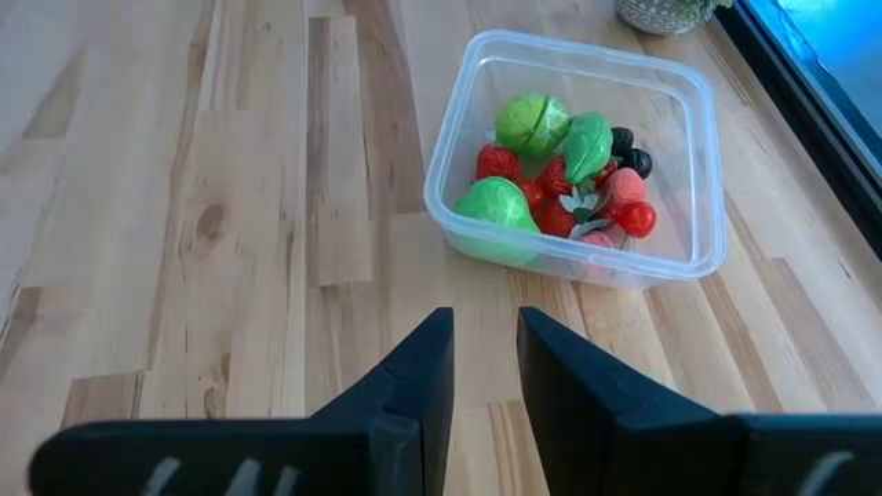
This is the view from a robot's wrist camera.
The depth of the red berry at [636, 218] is 0.304 metres.
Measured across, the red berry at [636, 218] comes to 0.024 metres.
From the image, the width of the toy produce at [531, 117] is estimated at 0.050 metres.
